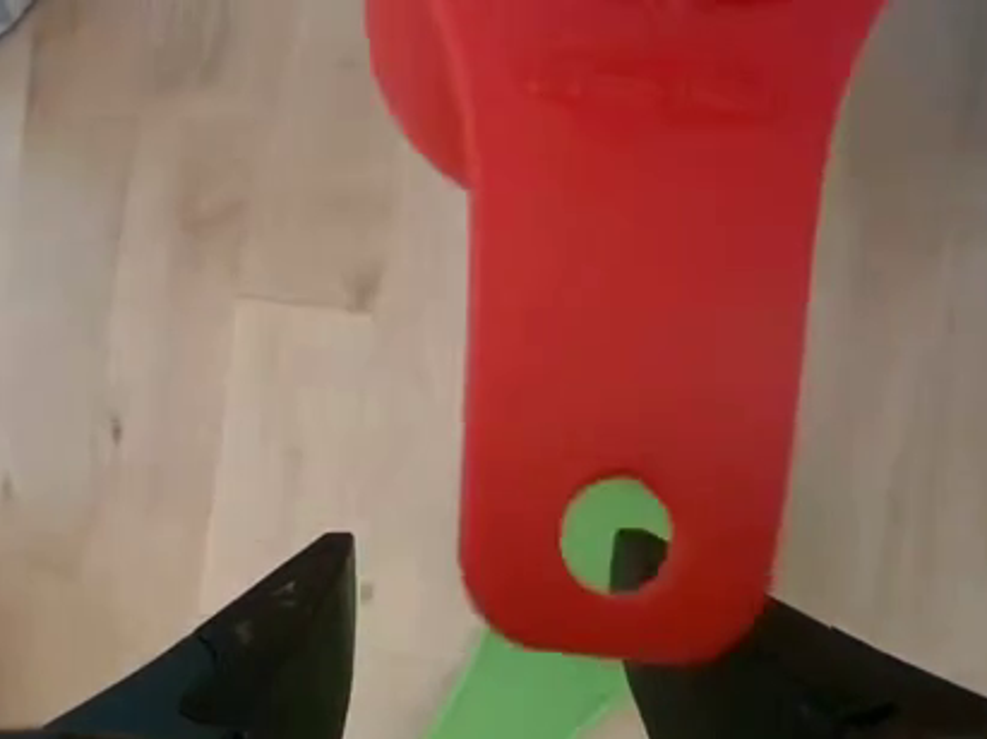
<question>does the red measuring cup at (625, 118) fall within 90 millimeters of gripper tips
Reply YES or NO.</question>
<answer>YES.</answer>
